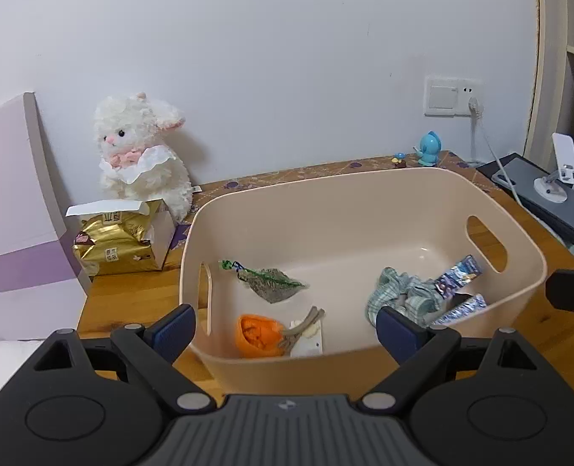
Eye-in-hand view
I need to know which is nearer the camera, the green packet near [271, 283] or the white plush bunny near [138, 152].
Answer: Of the white plush bunny near [138, 152] and the green packet near [271, 283], the one nearer the lens is the green packet.
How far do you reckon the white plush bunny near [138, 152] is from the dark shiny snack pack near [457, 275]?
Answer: The Euclidean distance from the white plush bunny near [138, 152] to the dark shiny snack pack near [457, 275] measures 46 cm.
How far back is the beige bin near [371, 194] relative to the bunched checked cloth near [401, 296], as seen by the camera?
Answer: Measured from the camera, the beige bin near [371, 194] sits behind the bunched checked cloth near [401, 296] by 5 cm.
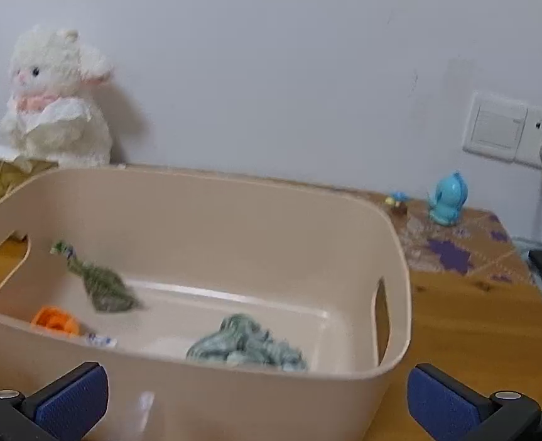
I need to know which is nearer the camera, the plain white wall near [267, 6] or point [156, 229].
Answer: Of point [156, 229] and the plain white wall near [267, 6], the one nearer the lens is point [156, 229].
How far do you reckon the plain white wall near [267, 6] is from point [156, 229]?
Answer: The Euclidean distance from the plain white wall near [267, 6] to point [156, 229] measures 35 cm.
